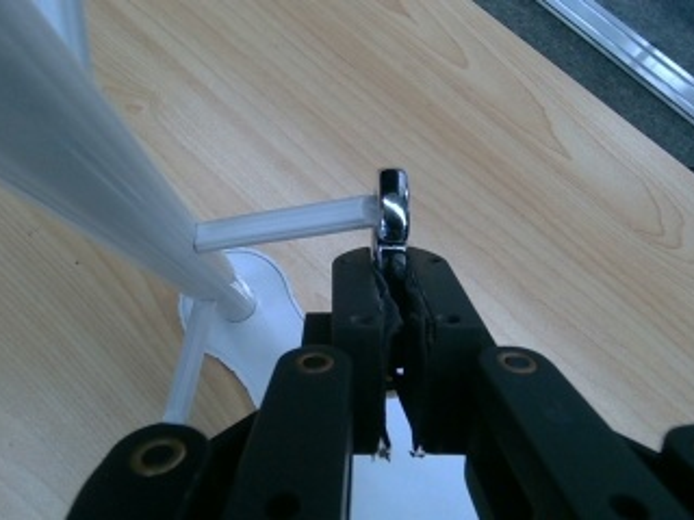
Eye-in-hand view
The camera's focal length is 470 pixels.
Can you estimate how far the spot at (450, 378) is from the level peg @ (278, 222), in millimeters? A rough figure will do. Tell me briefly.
Just about 42 mm.
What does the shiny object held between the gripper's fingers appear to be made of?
Polished metal
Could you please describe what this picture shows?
A black gripper holds a shiny silver object at the end of a peg on a white stand, which rests on a light wood-grain surface.
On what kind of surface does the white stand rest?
A light wood-grain surface
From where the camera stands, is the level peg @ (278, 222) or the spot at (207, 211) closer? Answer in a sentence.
The level peg @ (278, 222) is nearer the lens.
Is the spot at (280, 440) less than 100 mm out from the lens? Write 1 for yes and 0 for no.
1
